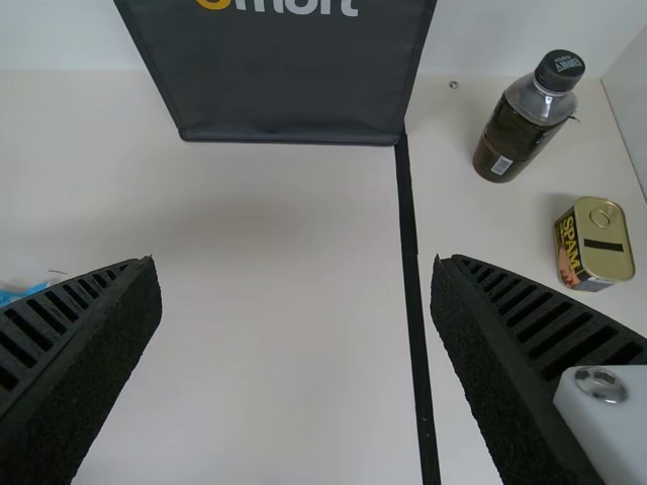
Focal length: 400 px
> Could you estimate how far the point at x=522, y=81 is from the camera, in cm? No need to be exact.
42
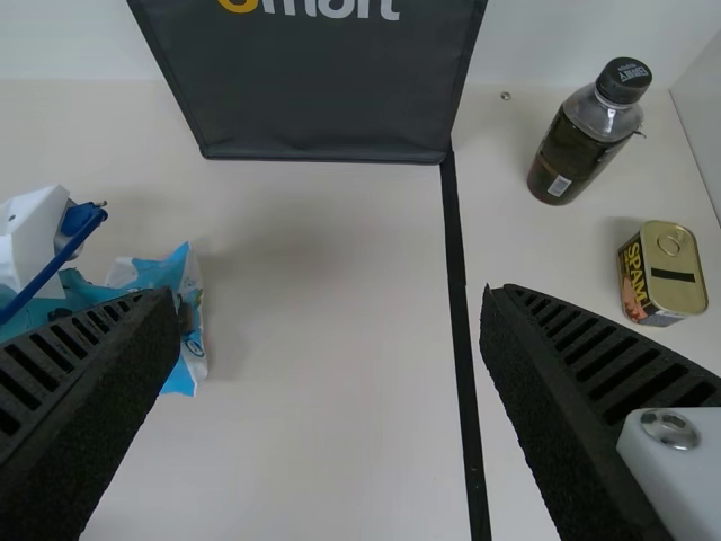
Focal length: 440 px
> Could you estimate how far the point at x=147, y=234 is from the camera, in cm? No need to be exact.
49
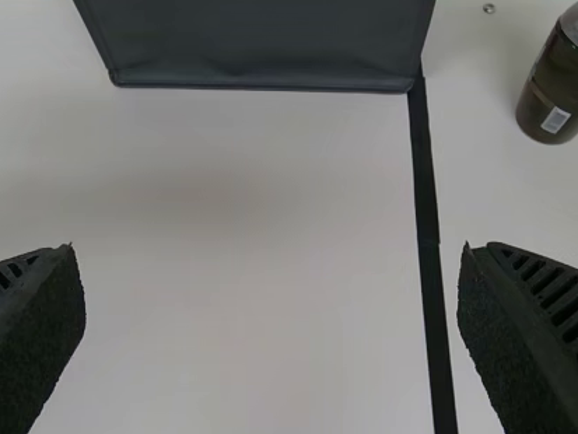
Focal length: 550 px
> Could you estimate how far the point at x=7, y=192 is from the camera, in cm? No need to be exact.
50
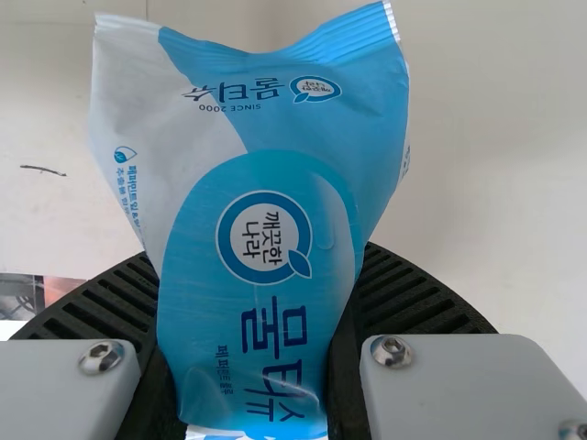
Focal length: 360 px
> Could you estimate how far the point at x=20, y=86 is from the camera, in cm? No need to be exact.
17
